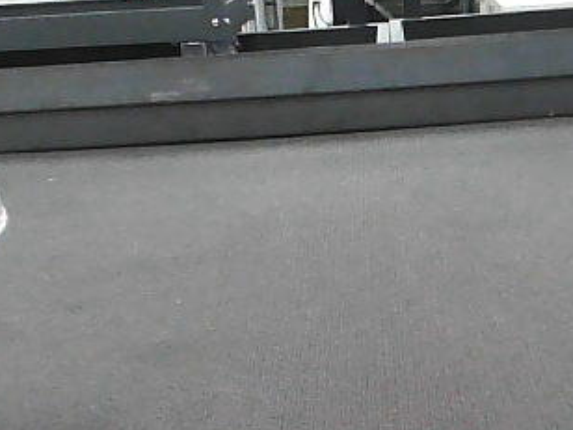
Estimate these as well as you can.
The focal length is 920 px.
Input: Camera distance of the point at <41, 183>?
Output: 88.4 cm
Input: I need the actual distance from the point at <131, 283> to the point at <332, 268>, not the on-screen one.
Output: 13.0 cm
Input: Is the point at <527, 136> at a shallower depth than the point at <205, 233>?
Output: No
Input: Measure how far the point at <447, 188> and the point at <41, 183> are from each other.
Output: 38.9 cm
Input: Estimate the real-world distance between the point at <205, 233> and the point at <527, 136>.
Output: 33.7 cm
Input: Please tell me the depth of the point at <131, 283> as seen from the camera.
Output: 60.4 cm
Input: Which sits in front relative to the camera, the point at <287, 131> or the point at <332, 268>?
Output: The point at <332, 268>
Input: So how far away from us is the point at <447, 188> in this picture?
Output: 71.4 cm
